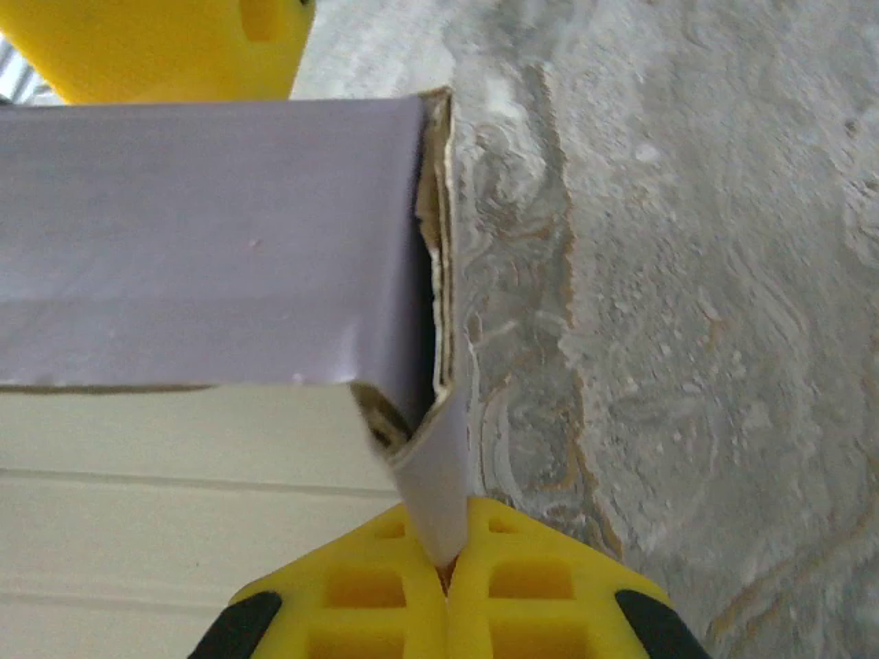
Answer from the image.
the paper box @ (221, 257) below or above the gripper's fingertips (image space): above
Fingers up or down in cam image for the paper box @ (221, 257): up
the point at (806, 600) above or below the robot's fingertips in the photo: below
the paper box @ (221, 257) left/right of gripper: left
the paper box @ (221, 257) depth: 0.05 m
